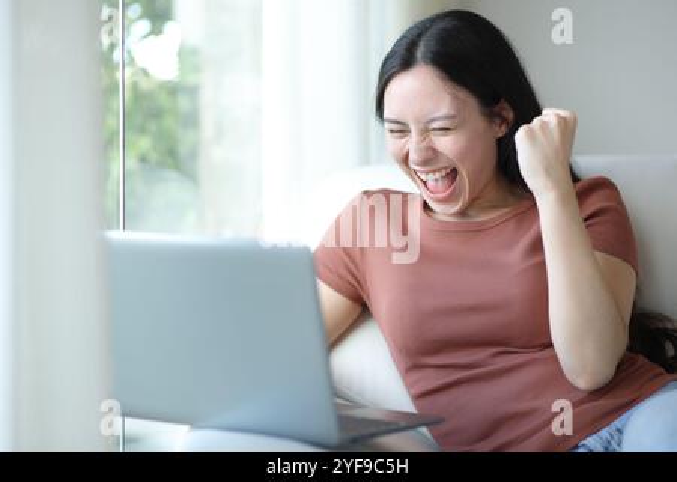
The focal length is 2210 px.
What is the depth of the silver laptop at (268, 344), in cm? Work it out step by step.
Edge pixels: (113, 382), (435, 420)
Physical size ~ 38.1 cm
Size in the image = sqrt((435 - 113)**2 + (420 - 382)**2) = 324 px
Depth = focal length * physical size / size in the image = 2210 * 38.1 / 324 = 259.9 cm
